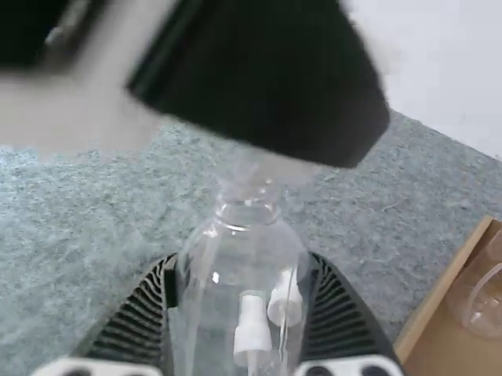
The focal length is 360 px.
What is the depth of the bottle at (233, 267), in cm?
11.6
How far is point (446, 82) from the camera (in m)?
0.415
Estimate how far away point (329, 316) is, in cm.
9.0
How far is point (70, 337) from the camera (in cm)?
21.3
